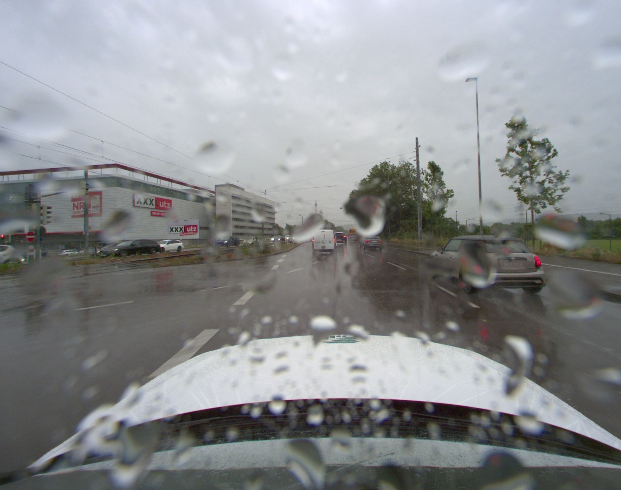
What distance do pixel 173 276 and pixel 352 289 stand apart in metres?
11.8

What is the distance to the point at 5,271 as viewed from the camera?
14463 millimetres

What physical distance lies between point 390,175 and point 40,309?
44102 mm

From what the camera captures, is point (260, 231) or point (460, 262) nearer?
point (460, 262)

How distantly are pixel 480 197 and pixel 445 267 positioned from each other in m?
13.8

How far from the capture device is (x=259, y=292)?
7466mm

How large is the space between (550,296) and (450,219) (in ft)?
139

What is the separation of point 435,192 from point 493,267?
76.8ft

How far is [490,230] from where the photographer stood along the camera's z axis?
20825 mm

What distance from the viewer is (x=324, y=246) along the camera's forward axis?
18656 mm

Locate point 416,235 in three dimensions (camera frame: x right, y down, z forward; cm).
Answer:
(1373, -113, 3450)

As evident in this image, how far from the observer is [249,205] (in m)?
16.7

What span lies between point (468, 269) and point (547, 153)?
13.5m

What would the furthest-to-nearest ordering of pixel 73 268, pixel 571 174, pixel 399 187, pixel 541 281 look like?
1. pixel 399 187
2. pixel 73 268
3. pixel 571 174
4. pixel 541 281

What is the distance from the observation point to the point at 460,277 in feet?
22.7

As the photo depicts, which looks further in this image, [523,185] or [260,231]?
[260,231]

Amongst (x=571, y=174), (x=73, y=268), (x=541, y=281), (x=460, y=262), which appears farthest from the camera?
(x=73, y=268)

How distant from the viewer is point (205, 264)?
51.7 ft

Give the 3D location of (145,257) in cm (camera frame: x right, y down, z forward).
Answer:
(-1324, 94, 2367)

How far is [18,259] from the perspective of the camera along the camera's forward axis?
14.8 m

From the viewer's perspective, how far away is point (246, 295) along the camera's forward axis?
710 centimetres

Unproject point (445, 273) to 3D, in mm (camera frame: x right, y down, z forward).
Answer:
(4040, 835, 8021)

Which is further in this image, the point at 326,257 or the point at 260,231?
the point at 260,231
